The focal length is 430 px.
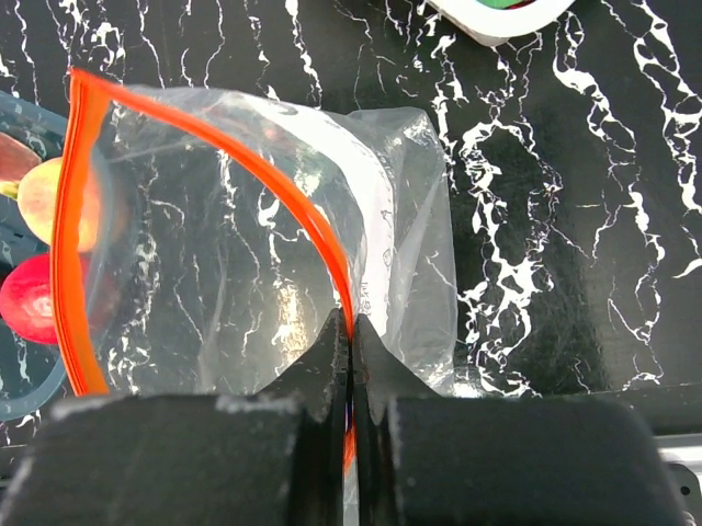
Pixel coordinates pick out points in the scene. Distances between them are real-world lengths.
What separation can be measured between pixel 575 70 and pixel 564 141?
0.053 metres

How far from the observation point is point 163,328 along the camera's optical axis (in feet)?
1.293

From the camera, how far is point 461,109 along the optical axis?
33.5cm

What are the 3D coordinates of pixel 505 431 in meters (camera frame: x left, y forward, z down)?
(-0.011, 0.033, 0.012)

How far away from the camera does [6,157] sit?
38.5cm

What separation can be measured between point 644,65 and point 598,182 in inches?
3.50

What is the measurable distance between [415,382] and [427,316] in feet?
0.850

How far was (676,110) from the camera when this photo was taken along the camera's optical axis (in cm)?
30.2

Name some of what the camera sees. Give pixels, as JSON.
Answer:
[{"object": "orange zip strip", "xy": [74, 218]}]

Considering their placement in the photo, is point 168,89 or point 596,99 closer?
point 596,99

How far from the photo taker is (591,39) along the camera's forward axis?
1.030 feet

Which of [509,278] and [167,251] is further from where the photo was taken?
[167,251]

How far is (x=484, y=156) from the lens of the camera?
0.332 meters

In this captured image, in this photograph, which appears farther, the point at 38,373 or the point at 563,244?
the point at 38,373

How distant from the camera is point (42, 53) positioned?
1.382ft

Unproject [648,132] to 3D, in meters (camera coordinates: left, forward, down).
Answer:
(-0.212, 0.306, -0.098)

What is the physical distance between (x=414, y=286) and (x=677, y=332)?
190 mm

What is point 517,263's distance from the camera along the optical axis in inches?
12.88
